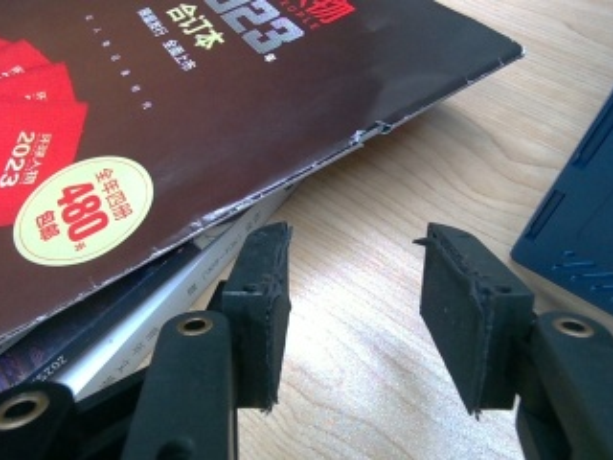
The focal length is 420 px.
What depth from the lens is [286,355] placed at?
0.457ft

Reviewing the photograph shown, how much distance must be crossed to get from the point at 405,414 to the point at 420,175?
0.315ft

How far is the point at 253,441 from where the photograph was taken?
0.126 meters

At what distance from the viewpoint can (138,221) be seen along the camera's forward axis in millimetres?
129

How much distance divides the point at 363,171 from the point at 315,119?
0.042 meters

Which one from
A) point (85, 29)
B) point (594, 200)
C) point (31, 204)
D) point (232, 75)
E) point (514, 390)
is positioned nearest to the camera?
point (514, 390)

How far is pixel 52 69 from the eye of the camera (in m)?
0.178

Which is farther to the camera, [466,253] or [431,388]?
[431,388]

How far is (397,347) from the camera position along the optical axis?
0.137 m

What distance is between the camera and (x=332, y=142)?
5.46 inches

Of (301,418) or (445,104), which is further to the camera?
(445,104)

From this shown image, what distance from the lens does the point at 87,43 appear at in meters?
0.188

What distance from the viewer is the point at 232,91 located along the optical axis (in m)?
0.160

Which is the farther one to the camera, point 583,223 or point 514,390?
point 583,223

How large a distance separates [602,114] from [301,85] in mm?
99

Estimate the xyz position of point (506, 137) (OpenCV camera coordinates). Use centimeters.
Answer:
(9.0, -4.2, 18.3)

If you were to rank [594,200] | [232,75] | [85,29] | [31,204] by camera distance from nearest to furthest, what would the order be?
[594,200] < [31,204] < [232,75] < [85,29]

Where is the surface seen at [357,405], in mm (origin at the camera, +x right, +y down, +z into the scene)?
(16, 55, 129)

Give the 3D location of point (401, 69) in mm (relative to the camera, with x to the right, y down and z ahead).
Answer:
(36, -61, 156)

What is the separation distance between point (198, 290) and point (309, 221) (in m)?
0.050

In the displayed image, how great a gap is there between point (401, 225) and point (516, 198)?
0.049 meters

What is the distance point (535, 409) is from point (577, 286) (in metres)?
0.094

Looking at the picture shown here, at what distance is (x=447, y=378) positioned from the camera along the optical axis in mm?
130
